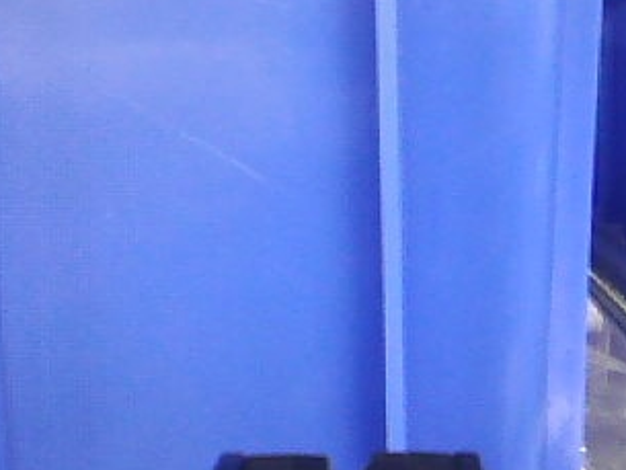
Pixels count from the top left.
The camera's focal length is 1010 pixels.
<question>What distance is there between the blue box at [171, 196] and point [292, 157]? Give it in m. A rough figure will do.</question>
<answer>Straight line: 0.02m.</answer>
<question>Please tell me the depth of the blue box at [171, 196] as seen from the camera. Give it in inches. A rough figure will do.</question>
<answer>Depth: 7in.</answer>
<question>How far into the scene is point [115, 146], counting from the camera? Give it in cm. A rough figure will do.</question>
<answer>18cm from the camera.</answer>
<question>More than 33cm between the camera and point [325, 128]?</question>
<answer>no</answer>
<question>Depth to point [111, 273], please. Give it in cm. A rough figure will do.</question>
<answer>Estimated at 18cm.</answer>
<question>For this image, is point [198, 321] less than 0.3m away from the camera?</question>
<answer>yes</answer>
